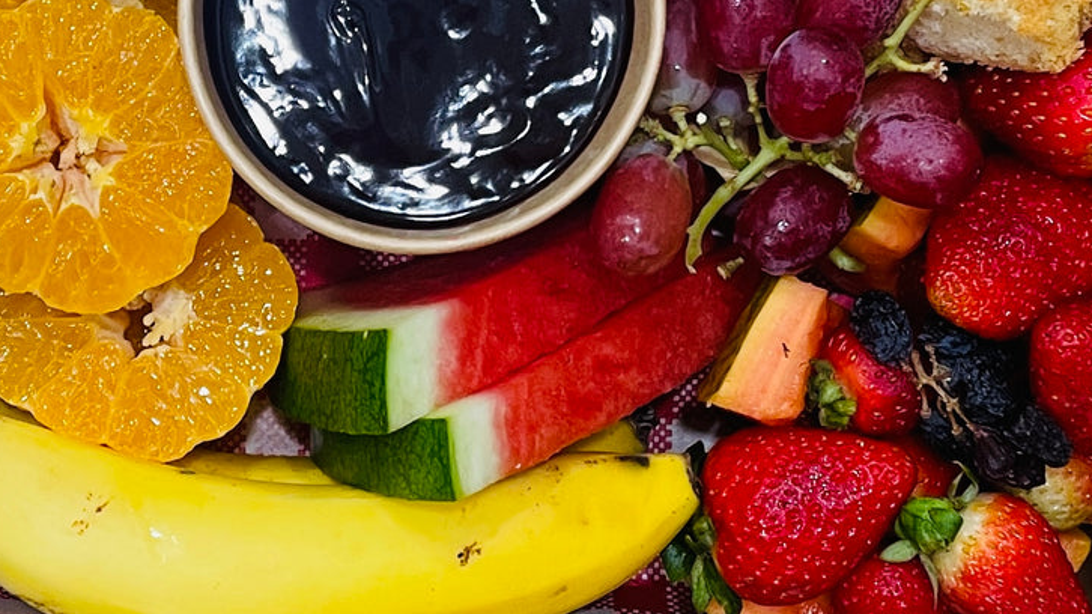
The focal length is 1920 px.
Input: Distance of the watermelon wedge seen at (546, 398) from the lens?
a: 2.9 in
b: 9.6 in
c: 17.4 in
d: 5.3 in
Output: c
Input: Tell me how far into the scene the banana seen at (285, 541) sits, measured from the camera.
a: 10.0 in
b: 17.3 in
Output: b
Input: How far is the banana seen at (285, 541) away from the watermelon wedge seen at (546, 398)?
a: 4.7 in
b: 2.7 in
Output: b
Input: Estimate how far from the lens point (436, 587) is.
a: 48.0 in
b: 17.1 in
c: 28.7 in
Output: b
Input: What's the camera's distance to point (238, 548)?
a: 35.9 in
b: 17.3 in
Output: b
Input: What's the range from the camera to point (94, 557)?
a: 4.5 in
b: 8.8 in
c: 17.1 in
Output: c
